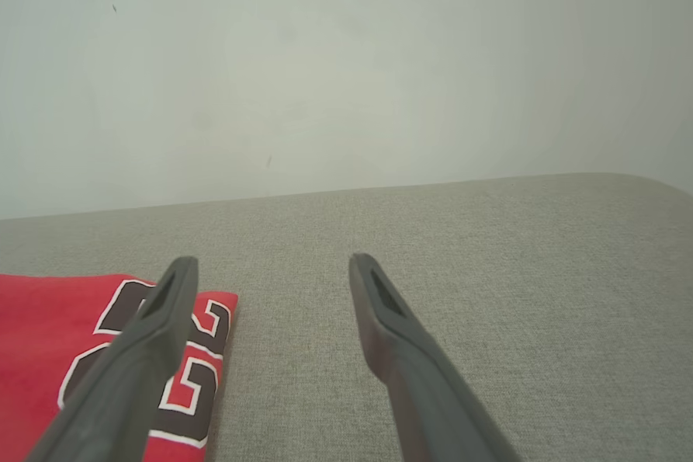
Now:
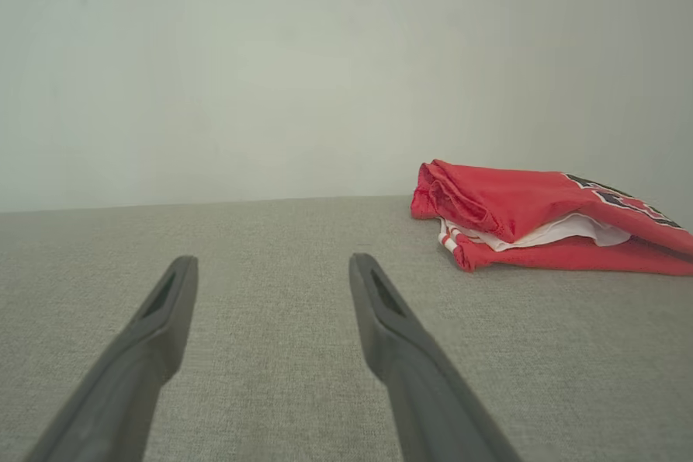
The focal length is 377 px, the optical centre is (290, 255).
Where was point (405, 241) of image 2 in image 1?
[436, 227]
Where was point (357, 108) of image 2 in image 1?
[381, 100]
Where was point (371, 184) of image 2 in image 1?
[397, 176]
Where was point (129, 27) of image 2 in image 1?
[157, 33]
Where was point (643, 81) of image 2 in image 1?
[675, 59]
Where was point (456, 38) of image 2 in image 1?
[480, 25]
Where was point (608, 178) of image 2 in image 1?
[642, 160]
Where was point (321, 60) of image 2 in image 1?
[344, 55]
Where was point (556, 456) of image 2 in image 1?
[599, 425]
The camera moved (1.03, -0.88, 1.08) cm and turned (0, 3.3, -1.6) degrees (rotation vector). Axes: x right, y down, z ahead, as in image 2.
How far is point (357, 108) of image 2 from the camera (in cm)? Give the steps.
Match in image 1: (381, 100)
Lens distortion: small
Without the rotation = (381, 100) rotated by (0, -3.3, 1.6) degrees = (363, 104)
Disparity in x = 363 − 357 = 6 px, too small to triangulate
Depth by eye ≈ 54.2 cm
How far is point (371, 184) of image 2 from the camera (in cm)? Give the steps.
Match in image 1: (397, 176)
Lens distortion: small
Without the rotation = (397, 176) rotated by (0, -3.3, 1.6) degrees = (376, 180)
Disparity in x = 376 − 371 = 5 px, too small to triangulate
Depth by eye ≈ 59.3 cm
